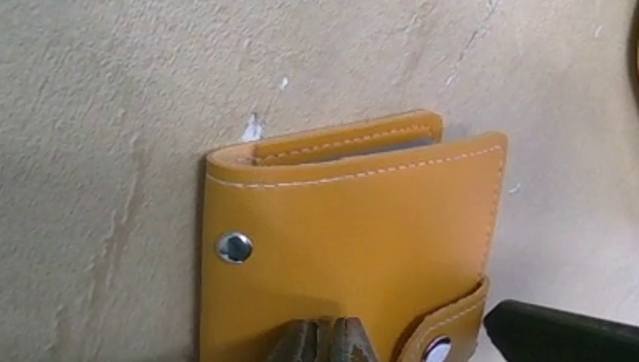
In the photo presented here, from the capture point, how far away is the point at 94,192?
123 mm

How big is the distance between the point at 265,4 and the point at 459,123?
0.074 meters

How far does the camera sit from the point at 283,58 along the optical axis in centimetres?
14.3

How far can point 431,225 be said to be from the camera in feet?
0.527

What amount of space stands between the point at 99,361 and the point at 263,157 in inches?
1.93

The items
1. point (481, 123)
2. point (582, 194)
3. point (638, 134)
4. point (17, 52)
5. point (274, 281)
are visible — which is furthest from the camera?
point (638, 134)

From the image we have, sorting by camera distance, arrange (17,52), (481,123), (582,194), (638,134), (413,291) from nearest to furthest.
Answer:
1. (17,52)
2. (413,291)
3. (481,123)
4. (582,194)
5. (638,134)

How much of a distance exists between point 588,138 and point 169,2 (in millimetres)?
171

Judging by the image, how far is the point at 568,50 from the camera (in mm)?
217

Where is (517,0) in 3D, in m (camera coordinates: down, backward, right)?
(-0.048, -0.190, 0.054)

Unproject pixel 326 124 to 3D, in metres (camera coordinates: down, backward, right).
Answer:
(-0.012, -0.156, 0.002)

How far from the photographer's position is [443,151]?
0.158 metres

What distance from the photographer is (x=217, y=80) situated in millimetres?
133

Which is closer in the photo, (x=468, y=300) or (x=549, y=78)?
(x=468, y=300)

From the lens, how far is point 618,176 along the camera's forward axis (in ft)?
0.893

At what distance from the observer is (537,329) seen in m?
0.182

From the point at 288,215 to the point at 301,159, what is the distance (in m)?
0.016

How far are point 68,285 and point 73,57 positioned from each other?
0.128 ft

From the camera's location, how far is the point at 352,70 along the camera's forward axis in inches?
6.16

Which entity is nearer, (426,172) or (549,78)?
(426,172)

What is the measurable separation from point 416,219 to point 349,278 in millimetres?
21

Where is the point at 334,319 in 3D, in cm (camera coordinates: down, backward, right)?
(2.9, -14.7, 0.3)
